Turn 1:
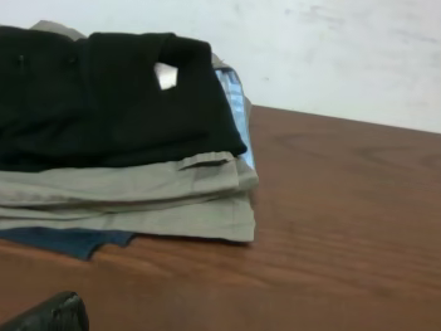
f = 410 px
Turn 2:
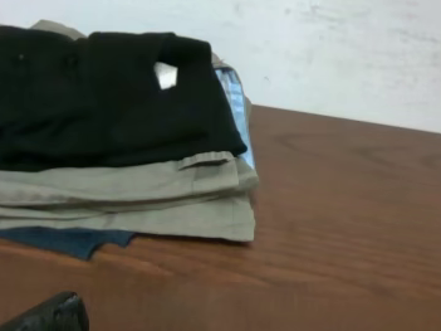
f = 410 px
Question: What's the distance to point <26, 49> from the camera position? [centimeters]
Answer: around 38.6cm

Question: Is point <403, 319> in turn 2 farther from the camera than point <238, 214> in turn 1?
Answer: no

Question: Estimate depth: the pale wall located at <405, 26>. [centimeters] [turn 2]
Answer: around 53.3cm

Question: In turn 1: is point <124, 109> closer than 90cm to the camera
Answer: yes

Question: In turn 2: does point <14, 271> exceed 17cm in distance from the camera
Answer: yes

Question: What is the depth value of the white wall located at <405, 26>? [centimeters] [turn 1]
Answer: around 53.4cm

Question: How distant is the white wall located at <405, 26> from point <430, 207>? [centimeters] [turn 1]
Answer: around 26.2cm

